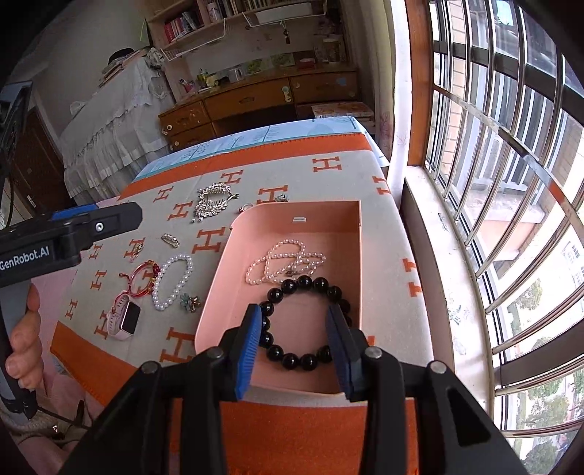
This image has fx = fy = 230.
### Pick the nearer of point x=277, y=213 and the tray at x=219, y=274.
tray at x=219, y=274

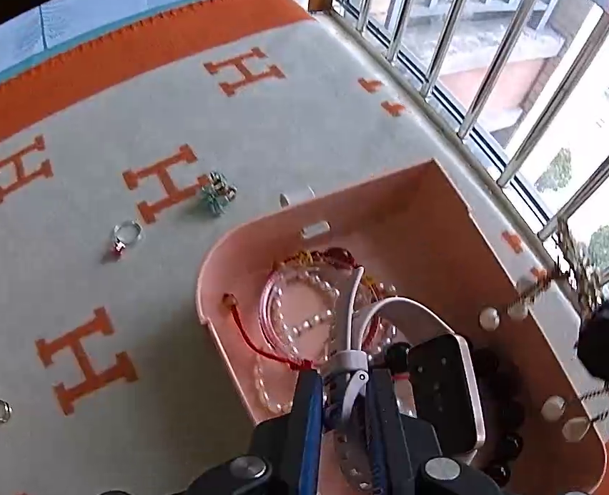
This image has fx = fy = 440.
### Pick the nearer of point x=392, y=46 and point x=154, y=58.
point x=154, y=58

